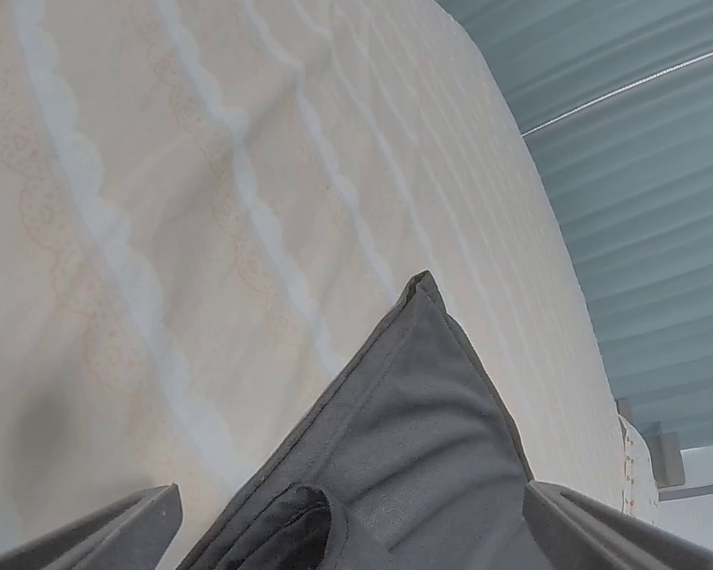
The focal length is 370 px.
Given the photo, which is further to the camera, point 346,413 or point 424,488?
point 424,488

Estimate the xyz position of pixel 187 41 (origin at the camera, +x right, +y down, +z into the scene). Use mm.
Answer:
(-89, -132, 170)

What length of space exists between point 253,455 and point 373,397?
79mm

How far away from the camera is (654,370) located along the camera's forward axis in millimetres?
1425

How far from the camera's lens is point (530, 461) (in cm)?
37.1

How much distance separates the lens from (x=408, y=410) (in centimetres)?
21.8

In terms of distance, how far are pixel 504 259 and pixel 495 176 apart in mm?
182

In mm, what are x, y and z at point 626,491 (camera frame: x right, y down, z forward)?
(908, 671, 972)

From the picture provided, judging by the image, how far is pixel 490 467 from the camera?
0.28 meters

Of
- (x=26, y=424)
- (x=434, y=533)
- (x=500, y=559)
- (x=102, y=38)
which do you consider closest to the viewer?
(x=26, y=424)

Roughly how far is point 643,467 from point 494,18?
1.81 metres

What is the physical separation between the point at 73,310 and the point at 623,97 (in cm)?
169.3

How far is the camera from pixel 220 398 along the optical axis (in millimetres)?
136

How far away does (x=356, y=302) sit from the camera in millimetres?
218

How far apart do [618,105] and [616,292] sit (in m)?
0.76

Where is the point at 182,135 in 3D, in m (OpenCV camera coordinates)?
(-0.078, -0.068, 0.154)

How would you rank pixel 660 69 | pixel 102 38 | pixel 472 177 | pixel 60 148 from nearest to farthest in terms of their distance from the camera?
pixel 60 148, pixel 102 38, pixel 472 177, pixel 660 69

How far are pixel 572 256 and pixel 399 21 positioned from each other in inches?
52.28

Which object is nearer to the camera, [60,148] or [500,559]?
[60,148]

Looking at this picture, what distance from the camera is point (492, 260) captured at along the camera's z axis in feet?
1.44

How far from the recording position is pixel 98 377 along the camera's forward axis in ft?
0.34

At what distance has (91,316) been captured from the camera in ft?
0.35

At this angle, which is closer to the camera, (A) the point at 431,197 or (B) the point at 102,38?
(B) the point at 102,38
